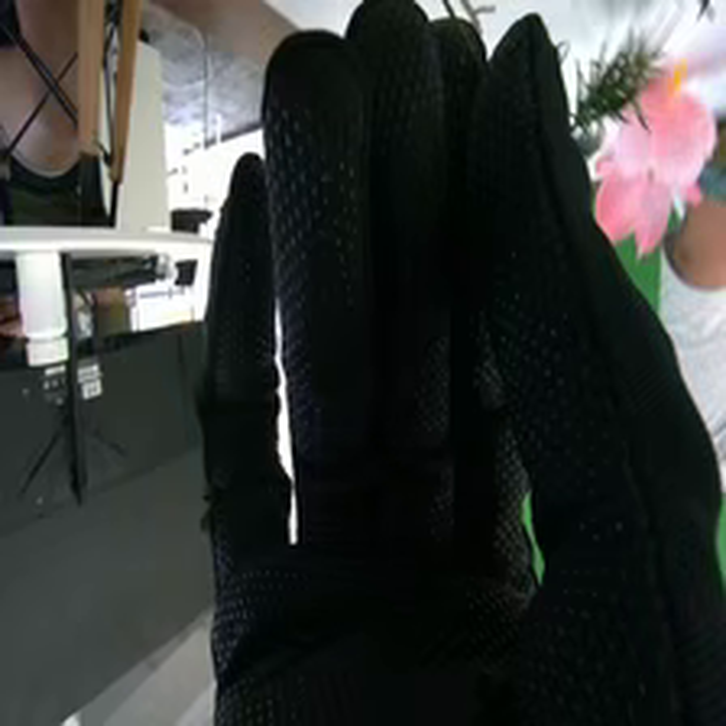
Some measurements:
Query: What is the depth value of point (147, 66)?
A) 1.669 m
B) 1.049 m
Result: A
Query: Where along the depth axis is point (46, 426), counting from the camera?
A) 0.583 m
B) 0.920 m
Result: A
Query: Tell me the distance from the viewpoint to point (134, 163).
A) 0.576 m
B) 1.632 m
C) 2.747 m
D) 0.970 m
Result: B
